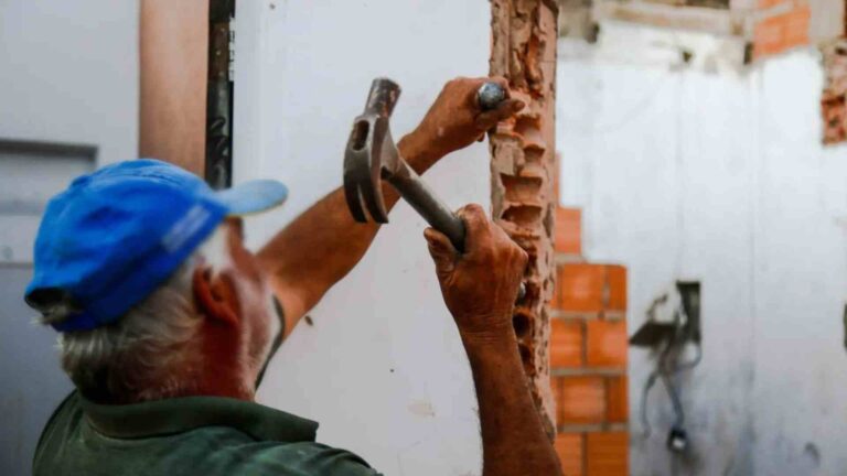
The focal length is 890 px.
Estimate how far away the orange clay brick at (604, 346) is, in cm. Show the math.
Edges: (606, 319), (606, 366)
Physical size ≈ 22.7 cm
Apparent size = 366 - 319 = 47 px
Depth = focal length * physical size / apparent size = 890 * 22.7 / 47 = 429.9 cm
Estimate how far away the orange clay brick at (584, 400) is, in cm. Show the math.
Edges: (556, 400), (606, 400)
Physical size ≈ 23.9 cm
Apparent size = 606 - 556 = 50 px
Depth = focal length * physical size / apparent size = 890 * 23.9 / 50 = 425.4 cm
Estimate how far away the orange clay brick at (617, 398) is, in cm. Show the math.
Edges: (616, 375), (617, 422)
Physical size ≈ 23.0 cm
Apparent size = sqrt((617 - 616)^2 + (422 - 375)^2) = 47 px
Depth = focal length * physical size / apparent size = 890 * 23.0 / 47 = 435.5 cm
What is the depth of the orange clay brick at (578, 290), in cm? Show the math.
Edges: (556, 285), (604, 285)
Physical size ≈ 22.9 cm
Apparent size = 604 - 556 = 48 px
Depth = focal length * physical size / apparent size = 890 * 22.9 / 48 = 424.6 cm
